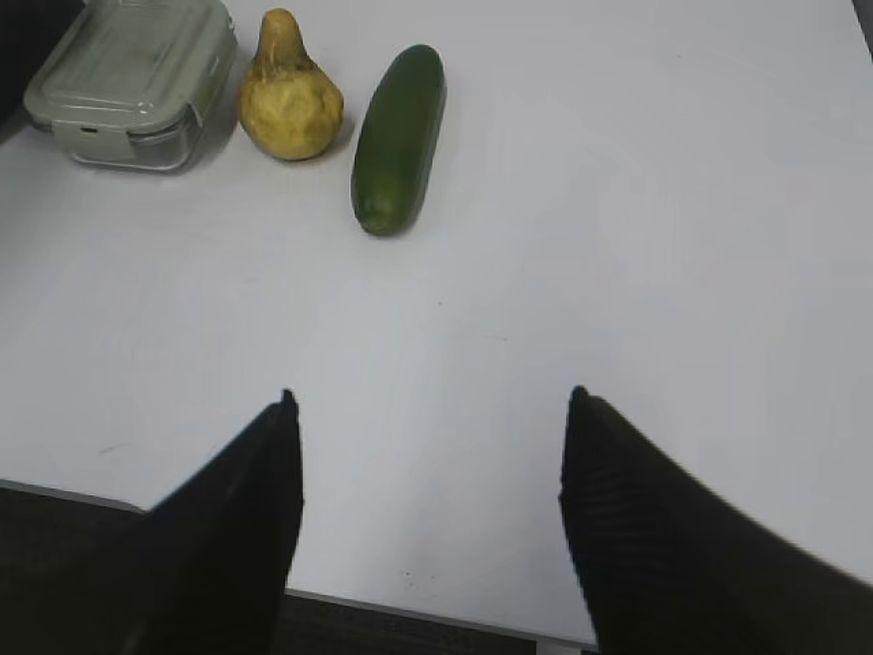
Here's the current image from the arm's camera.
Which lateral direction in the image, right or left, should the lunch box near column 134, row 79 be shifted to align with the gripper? right
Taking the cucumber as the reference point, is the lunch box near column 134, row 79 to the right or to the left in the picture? left
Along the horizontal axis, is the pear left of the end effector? yes
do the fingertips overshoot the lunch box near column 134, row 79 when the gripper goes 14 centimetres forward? no
